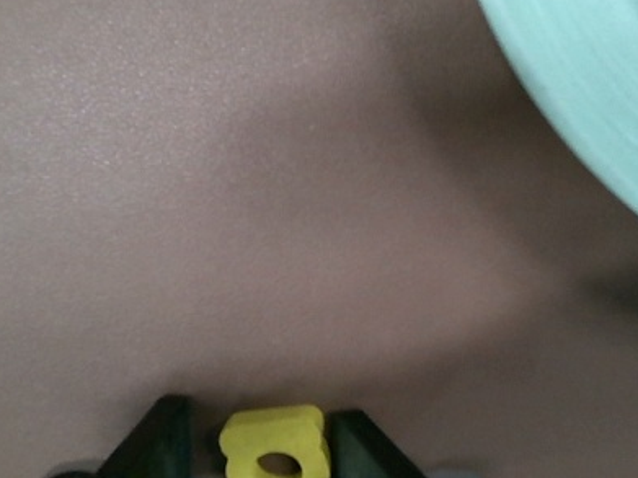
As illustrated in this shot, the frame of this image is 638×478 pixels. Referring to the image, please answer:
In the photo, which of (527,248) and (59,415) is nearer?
(527,248)

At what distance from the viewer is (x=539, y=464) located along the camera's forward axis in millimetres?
148

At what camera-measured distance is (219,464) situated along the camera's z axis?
0.157 metres

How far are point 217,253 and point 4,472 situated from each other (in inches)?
3.30

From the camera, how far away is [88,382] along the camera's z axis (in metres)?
0.156

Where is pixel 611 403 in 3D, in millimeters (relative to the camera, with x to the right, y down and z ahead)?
(65, 36, 142)

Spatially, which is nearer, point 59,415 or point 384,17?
point 384,17

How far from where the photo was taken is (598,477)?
14.7 centimetres

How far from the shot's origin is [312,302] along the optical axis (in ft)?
0.476

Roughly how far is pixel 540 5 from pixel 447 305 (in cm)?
6.6

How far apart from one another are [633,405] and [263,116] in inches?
4.09

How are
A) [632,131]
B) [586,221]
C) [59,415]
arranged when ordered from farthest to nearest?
[59,415]
[586,221]
[632,131]

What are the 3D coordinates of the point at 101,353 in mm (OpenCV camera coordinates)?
(-53, 28, 154)

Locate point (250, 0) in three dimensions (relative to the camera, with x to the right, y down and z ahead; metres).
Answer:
(-0.015, -0.051, 0.132)

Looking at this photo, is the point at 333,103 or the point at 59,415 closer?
the point at 333,103

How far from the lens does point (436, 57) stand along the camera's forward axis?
0.426ft

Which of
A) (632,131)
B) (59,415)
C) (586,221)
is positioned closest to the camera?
(632,131)

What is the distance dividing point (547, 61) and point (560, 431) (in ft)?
0.281

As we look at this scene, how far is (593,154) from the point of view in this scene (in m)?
0.103

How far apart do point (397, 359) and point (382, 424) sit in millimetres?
17

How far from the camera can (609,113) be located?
0.111m

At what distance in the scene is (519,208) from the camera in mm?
135

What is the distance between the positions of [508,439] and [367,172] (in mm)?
69
